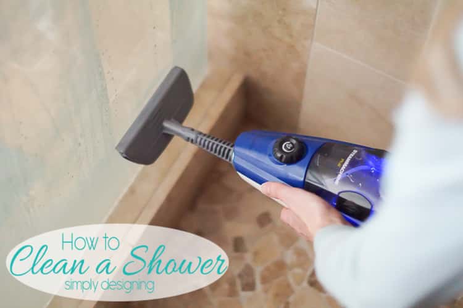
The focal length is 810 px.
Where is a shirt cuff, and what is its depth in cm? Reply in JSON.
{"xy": [331, 234], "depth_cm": 107.1}
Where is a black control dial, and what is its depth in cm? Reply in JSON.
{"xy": [288, 149], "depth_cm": 127.0}
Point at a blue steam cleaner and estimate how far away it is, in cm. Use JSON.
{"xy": [262, 152], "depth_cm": 130.3}
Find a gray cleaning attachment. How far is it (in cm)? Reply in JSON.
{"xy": [168, 124], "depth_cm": 145.4}
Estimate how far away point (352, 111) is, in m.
1.51
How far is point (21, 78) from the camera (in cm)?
114.4
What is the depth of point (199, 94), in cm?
163.5
